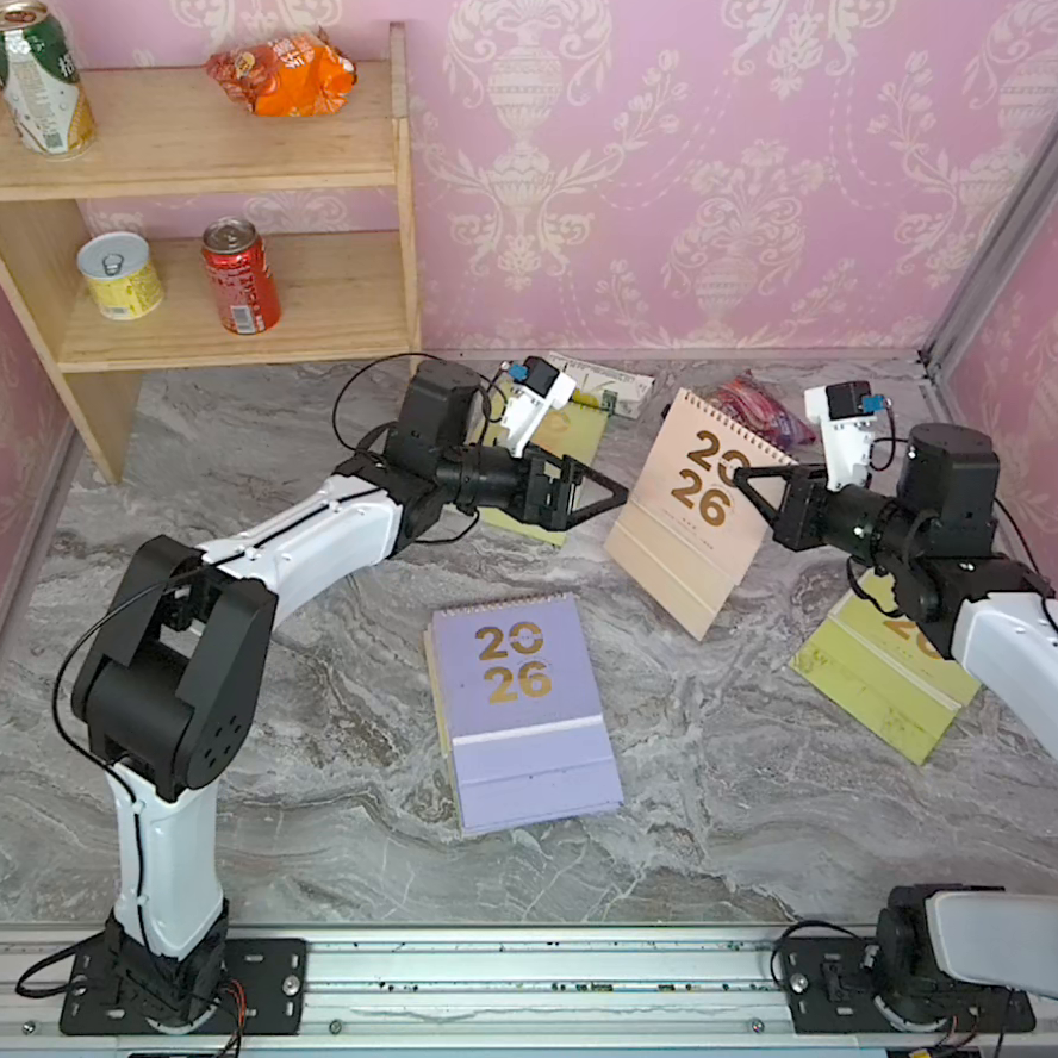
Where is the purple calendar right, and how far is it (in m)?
(527, 739), 0.855 m
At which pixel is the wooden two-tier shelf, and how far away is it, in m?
(156, 135), 0.821 m
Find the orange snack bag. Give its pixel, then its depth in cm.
(309, 75), 77.9 cm
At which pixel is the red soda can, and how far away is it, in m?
(243, 273), 0.883 m
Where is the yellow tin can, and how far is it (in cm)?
(119, 269), 93.9 cm
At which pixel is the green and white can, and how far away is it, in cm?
(26, 49), 71.1 cm
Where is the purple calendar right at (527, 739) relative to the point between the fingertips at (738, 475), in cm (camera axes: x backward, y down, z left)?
-0.8, 25.5, 20.1
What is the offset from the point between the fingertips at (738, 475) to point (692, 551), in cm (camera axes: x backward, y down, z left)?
-4.1, 7.7, 3.3
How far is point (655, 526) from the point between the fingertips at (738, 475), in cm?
11.0
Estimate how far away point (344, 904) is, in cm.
80.2
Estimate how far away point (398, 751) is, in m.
0.89
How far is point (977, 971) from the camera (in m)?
0.60
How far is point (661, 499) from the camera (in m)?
0.91
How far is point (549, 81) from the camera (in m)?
0.95
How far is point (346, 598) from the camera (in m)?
0.99
